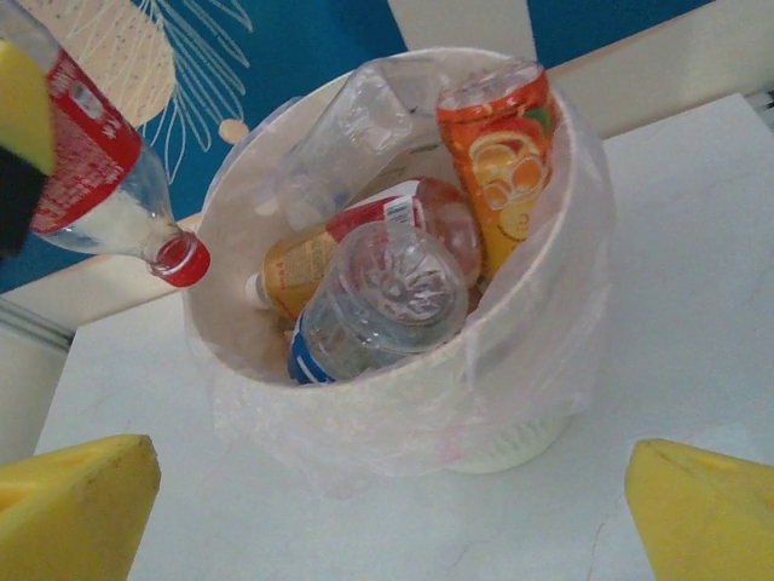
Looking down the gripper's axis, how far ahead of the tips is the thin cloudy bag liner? 10.6 cm
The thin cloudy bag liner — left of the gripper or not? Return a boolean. false
